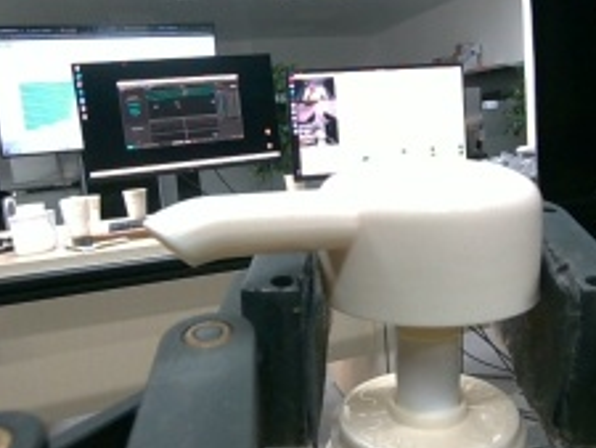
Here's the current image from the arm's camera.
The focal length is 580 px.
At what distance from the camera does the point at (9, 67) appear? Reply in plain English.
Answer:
It's roughly 3.89 m from the lens.
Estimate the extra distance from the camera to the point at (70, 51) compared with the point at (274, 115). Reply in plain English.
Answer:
Just about 2.02 m.
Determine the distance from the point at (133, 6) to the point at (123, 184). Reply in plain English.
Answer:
3.77 m or so.
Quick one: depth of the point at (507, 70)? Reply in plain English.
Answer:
Around 4.79 m.
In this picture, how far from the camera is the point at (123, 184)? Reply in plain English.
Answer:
1.94 m, roughly.
